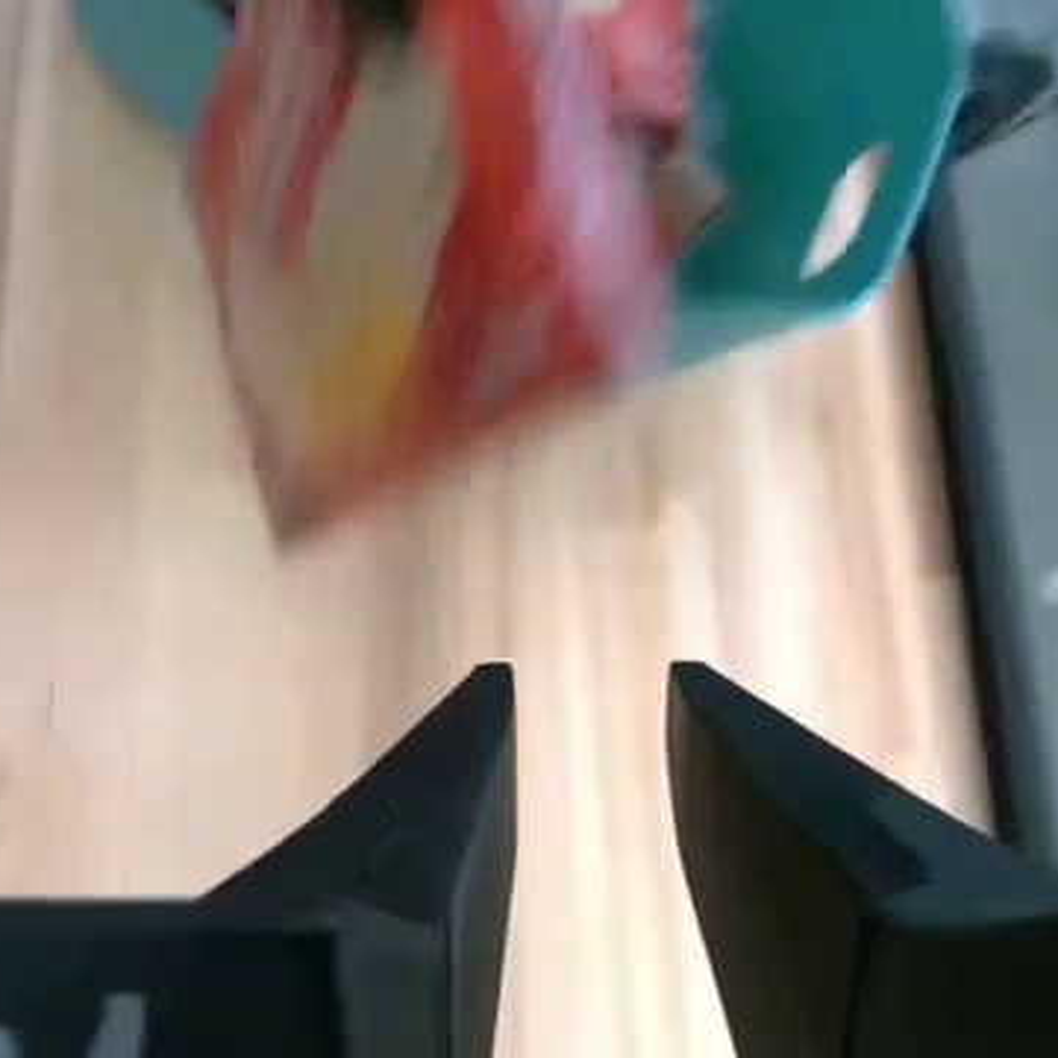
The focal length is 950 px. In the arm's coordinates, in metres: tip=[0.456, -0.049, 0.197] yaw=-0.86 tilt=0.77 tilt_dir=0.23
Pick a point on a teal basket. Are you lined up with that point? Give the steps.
Teal basket: pixel (833, 74)
Going straight down, the gripper lands at: (267, 780)
Error right in the image ≈ 0.168 m
Error up in the image ≈ 0.254 m
Image right, in the arm's axes = (cos(yaw), sin(yaw)) = (cos(-0.86), sin(-0.86)) = (0.652, -0.758)
Image up, in the arm's axes = (-sin(yaw), cos(yaw)) = (0.758, 0.652)
Move = error right × image right + error up × image up = 0.168 × (0.652, -0.758) + 0.254 × (0.758, 0.652) = (0.302, 0.038) m
Goal = tip + move = (0.456, -0.049) + (0.302, 0.038) = (0.758, -0.011) m
Length of the move = √(0.302² + 0.038²) = 0.304 m
Lined up (within 0.02 m)? 0.304 ≥ 0.02, so no
